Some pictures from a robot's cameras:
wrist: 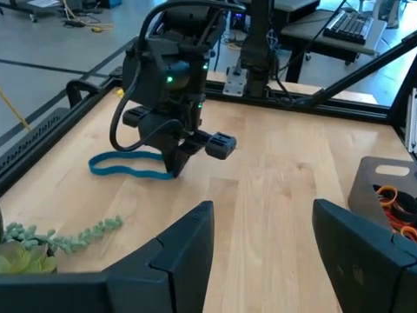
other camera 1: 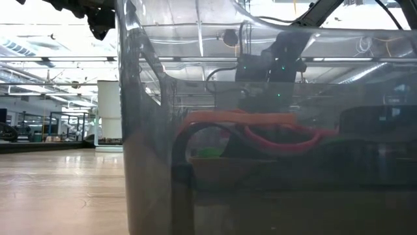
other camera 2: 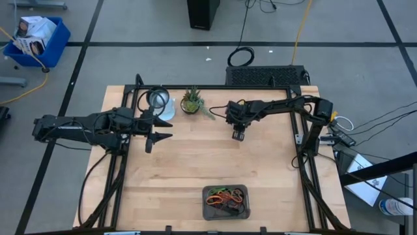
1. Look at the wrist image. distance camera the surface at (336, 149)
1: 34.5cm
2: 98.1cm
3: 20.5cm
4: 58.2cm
4
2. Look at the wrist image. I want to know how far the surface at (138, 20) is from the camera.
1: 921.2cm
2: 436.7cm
2
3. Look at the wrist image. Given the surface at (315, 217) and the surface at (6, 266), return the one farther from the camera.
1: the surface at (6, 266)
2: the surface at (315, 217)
1
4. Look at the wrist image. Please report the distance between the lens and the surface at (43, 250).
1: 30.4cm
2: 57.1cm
1
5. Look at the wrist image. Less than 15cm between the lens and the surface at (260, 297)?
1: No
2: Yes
1
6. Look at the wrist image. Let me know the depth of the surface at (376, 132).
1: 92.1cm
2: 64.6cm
2
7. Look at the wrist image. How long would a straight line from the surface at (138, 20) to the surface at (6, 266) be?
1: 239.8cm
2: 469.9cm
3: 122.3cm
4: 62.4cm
2
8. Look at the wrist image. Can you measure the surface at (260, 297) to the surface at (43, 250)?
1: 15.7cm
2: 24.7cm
2
